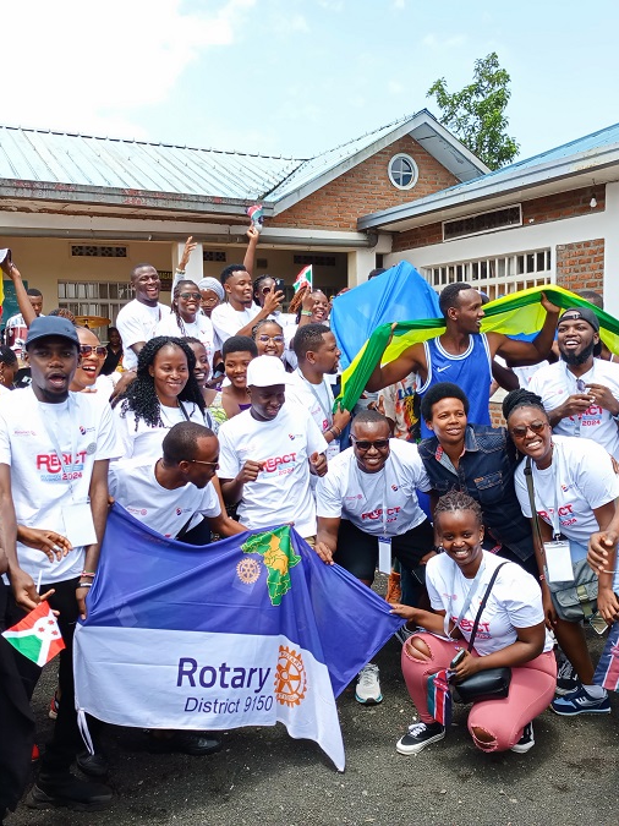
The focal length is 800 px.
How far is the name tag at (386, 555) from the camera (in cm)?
305.0
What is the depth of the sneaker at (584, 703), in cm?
333.1
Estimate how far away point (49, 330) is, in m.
2.510
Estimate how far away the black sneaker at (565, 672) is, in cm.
355.0
